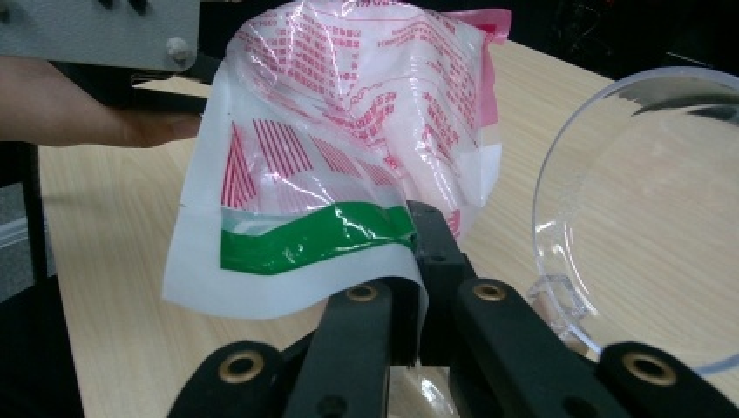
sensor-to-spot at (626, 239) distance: 11.3 inches
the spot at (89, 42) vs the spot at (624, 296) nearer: the spot at (89, 42)
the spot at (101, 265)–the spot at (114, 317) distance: 2.0 inches
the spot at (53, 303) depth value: 12.6 inches
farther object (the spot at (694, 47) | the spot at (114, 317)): the spot at (694, 47)
